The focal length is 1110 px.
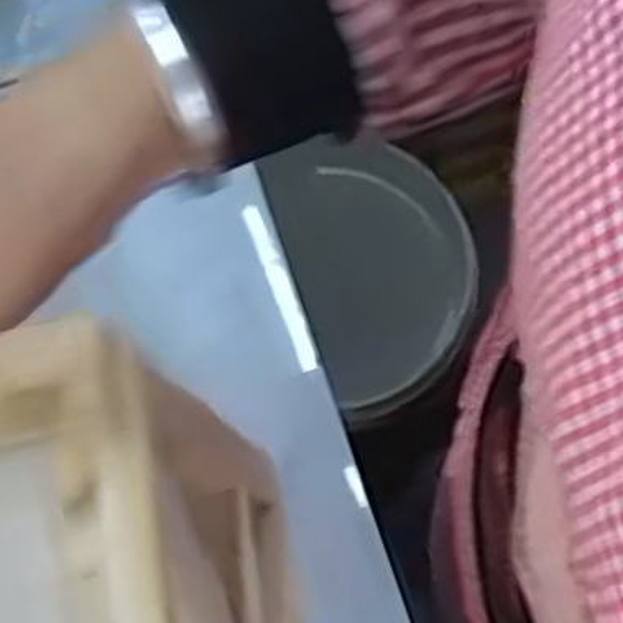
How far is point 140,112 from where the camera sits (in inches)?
10.78

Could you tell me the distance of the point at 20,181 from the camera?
26.0 cm

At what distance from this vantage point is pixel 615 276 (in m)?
0.184

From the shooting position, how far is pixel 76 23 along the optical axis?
0.704 metres

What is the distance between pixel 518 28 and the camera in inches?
12.05

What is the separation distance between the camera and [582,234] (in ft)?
0.628

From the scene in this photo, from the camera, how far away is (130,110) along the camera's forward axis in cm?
27.2

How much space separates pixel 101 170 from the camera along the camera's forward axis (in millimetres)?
270

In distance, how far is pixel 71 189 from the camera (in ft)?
0.873
